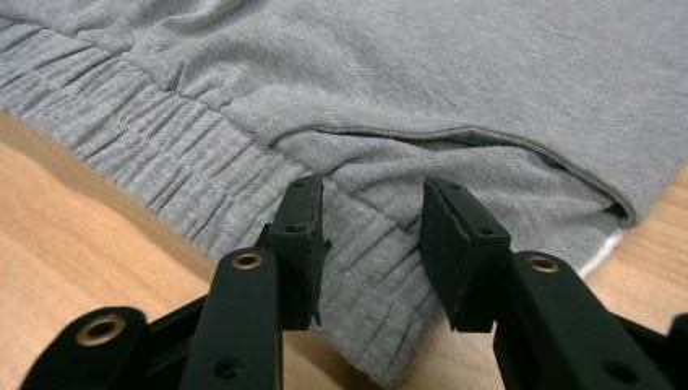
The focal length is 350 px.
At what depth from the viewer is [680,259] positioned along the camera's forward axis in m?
0.134

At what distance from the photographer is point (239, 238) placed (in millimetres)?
117

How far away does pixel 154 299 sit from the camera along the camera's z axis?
0.135 meters

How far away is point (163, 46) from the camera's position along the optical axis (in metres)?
0.176

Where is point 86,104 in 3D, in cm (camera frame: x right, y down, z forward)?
(-11.8, -4.1, 16.1)

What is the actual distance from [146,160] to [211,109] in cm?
3.6

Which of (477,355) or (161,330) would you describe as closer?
(161,330)

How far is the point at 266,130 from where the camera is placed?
0.144 m

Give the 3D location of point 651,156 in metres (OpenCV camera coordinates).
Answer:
(0.123, -0.015, 0.140)

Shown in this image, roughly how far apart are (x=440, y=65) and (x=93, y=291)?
0.586 ft

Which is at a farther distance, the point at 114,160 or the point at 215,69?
the point at 215,69

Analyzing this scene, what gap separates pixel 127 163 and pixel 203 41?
73mm

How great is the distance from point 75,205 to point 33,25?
0.361 ft

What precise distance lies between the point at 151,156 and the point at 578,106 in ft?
0.620

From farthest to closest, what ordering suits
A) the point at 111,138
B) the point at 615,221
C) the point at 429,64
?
the point at 429,64, the point at 111,138, the point at 615,221

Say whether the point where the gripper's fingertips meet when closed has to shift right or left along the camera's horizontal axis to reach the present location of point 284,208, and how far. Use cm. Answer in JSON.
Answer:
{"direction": "left", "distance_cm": 2.3}

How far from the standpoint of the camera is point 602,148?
0.468ft

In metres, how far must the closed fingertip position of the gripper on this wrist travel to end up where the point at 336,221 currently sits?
0.016

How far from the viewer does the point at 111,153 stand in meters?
0.144

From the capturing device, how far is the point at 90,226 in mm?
151

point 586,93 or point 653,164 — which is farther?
point 586,93

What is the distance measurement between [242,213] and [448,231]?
71 mm

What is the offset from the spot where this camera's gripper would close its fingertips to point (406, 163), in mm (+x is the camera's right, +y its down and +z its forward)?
(15, -19, 23)

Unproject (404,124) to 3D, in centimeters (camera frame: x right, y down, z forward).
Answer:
(2.6, -2.9, 14.7)

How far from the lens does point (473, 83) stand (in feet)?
0.540

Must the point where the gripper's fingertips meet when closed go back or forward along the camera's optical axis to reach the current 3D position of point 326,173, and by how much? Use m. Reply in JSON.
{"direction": "forward", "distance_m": 0.025}

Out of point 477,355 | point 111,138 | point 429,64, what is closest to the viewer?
point 477,355
